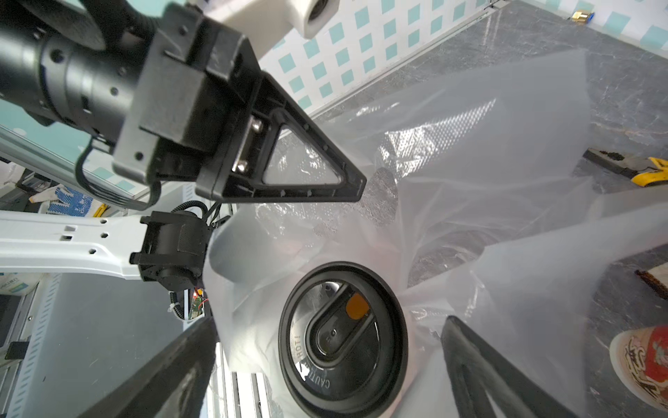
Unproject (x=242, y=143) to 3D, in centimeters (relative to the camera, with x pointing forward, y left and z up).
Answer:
(11.4, 4.2, 2.7)

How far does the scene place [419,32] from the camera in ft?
1.856

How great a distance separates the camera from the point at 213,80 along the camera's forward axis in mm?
92

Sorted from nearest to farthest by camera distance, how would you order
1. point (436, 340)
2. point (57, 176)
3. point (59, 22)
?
point (59, 22) < point (436, 340) < point (57, 176)

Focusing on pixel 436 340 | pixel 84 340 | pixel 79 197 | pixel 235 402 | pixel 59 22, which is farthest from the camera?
pixel 79 197

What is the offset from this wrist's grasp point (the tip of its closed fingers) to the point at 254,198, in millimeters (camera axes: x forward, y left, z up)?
(27, 39, 53)

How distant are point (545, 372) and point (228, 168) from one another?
0.346m

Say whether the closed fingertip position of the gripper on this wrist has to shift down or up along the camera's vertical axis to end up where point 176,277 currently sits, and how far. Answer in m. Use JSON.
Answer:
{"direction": "down", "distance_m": 0.035}

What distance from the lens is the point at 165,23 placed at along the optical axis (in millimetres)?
84

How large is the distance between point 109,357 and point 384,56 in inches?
31.31

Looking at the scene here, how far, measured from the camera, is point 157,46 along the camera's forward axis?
0.085 metres

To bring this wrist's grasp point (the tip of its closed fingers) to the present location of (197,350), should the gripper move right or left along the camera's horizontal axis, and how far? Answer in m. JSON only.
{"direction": "left", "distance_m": 0.049}

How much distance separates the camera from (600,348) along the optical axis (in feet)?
0.766

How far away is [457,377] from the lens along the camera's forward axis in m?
0.086

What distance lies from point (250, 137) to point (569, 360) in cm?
35.5

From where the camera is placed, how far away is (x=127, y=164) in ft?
0.284

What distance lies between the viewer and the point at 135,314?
42.5 cm

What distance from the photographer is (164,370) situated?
6.9 centimetres

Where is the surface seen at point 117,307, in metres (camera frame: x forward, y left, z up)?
(0.445, 0.402, -0.186)

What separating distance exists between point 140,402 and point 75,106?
0.126 m

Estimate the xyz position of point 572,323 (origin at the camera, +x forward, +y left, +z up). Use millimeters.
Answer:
(248, -259, -120)

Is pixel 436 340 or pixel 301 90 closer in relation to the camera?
pixel 436 340

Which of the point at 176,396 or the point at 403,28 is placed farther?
the point at 403,28

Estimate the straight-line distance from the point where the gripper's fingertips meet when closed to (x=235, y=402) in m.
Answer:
0.320

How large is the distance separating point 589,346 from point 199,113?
15.18 inches

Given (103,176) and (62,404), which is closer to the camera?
(62,404)

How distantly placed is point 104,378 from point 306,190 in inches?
20.51
